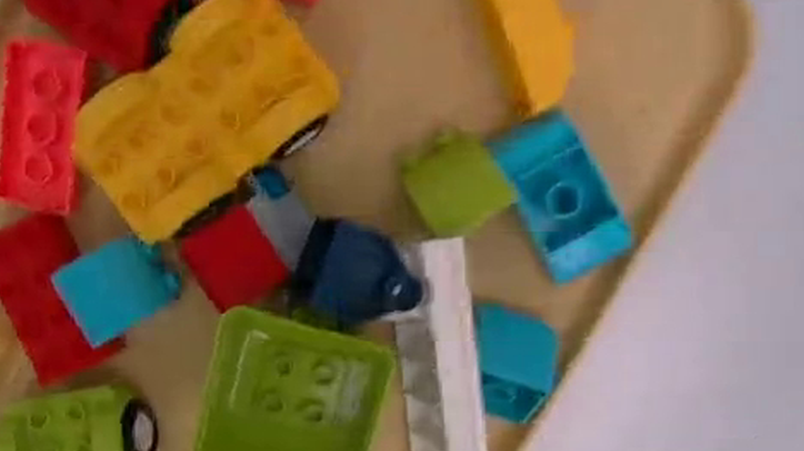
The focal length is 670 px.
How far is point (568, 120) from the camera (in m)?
0.242
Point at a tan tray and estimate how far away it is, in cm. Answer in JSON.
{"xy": [664, 21], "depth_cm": 25.3}
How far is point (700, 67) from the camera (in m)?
0.255
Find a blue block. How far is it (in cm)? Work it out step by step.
Position in the image: (573, 218)
Opposite edges: (524, 123), (597, 265)
Size in pixels = √((597 - 524)² + (265 - 123)²) = 160 px
Real size ≈ 6.0 cm
Distance from the camera = focal length × real size / size in pixels = 670 × 6.0 / 160 = 25.1 cm
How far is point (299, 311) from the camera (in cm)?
24.8
